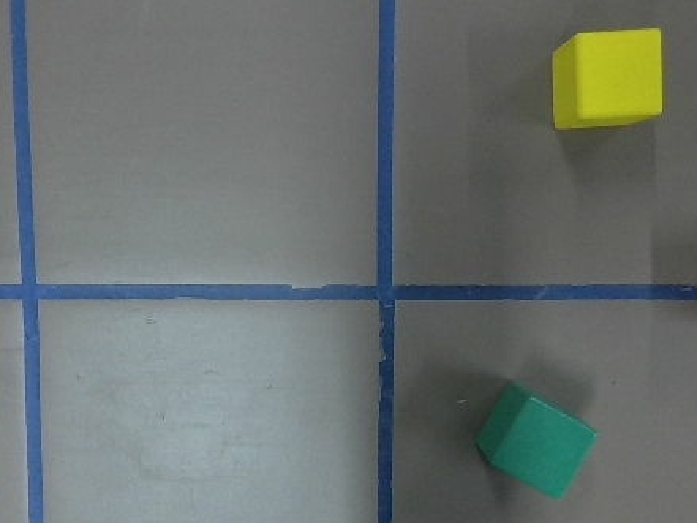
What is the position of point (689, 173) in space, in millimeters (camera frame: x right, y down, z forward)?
(222, -58, 494)

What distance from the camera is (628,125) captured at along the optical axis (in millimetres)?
490

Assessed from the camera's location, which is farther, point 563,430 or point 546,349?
point 546,349

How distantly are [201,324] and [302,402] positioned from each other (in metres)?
0.09

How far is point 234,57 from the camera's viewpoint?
18.73 inches

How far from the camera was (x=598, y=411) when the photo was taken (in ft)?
1.64

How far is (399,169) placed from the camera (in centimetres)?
48.4

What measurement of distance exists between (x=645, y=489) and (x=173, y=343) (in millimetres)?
334

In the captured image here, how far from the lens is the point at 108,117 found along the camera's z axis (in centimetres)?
47.4

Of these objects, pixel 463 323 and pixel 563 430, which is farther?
pixel 463 323

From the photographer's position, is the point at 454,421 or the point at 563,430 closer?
the point at 563,430

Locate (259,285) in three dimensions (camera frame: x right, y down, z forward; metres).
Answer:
(-0.059, 0.016, 0.484)

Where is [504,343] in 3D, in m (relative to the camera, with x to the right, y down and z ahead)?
(0.104, 0.055, 0.493)

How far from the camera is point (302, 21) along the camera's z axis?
477mm

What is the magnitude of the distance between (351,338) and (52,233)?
210 mm

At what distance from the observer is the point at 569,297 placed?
0.49 metres

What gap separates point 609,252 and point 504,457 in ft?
0.51

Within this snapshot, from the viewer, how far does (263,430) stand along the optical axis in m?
0.49

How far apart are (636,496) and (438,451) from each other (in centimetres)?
13.8

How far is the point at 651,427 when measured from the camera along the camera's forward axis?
501 mm

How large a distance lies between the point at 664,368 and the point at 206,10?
1.256 ft
